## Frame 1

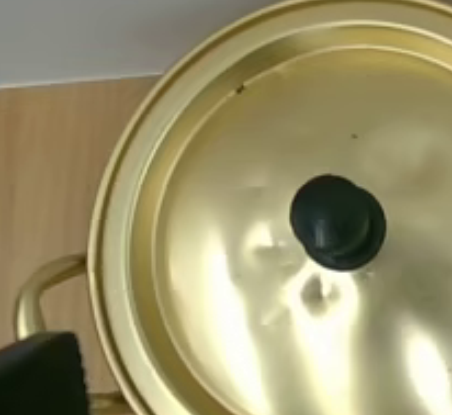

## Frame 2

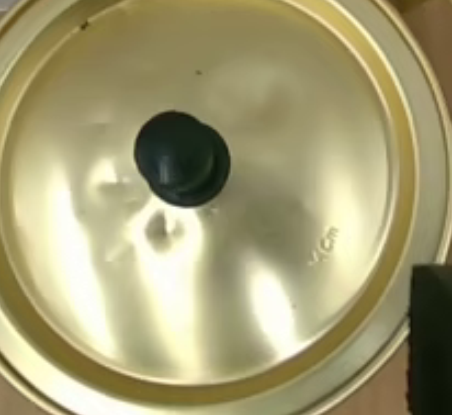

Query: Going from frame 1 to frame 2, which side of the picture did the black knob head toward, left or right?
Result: left
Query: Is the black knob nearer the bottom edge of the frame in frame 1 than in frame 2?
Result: yes
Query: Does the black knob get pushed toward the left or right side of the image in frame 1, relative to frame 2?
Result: right
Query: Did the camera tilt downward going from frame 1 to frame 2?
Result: yes
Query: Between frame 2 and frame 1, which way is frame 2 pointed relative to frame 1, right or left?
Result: right
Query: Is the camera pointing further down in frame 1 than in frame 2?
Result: no
